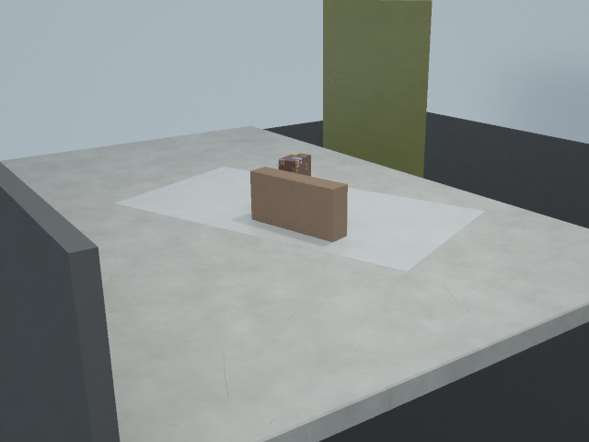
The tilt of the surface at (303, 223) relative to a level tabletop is 90 degrees.
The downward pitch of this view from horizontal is 19 degrees.
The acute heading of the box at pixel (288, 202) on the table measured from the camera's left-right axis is 41 degrees.
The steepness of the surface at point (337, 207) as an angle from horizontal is 90 degrees.
